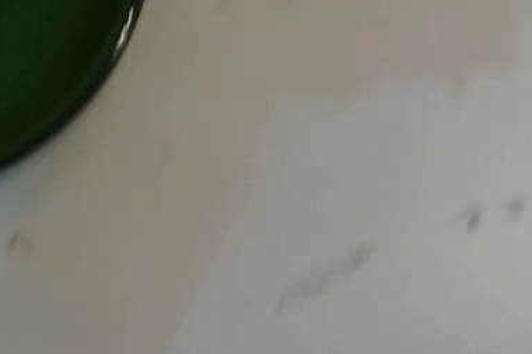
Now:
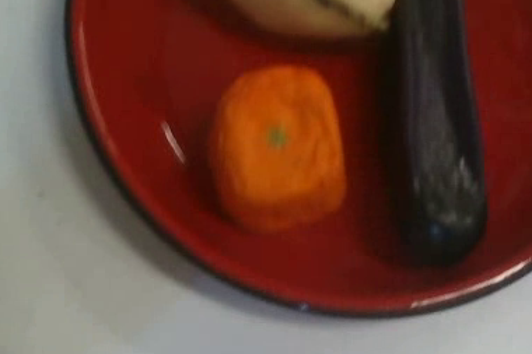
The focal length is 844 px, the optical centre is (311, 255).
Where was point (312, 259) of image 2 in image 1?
out of view
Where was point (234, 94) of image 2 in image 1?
out of view
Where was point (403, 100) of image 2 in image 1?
out of view
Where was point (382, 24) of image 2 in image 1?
out of view
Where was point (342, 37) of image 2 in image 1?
out of view
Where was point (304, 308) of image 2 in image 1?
out of view
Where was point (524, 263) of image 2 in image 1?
out of view
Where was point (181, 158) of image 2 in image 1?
out of view
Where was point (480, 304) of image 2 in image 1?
out of view
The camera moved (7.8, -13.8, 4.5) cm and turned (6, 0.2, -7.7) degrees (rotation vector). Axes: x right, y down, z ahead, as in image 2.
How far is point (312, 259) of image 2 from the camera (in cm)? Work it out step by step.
Match in image 1: out of view, so can't triangulate
Estimated depth ≈ 36.2 cm
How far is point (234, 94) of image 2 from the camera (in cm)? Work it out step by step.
Match in image 1: out of view, so can't triangulate
Estimated depth ≈ 32.6 cm
